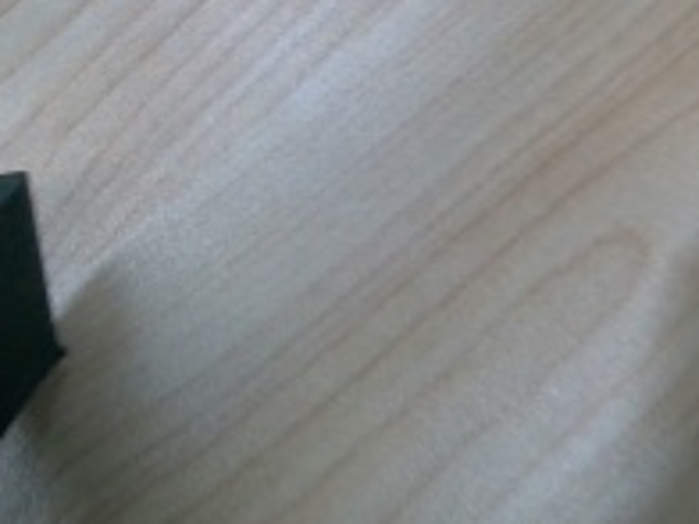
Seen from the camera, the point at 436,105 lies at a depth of 4.2 in.
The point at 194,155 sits 4.1 in from the camera.
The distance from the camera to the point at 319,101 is 4.2 in.
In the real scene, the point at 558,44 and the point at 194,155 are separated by 2.1 in, point to point.
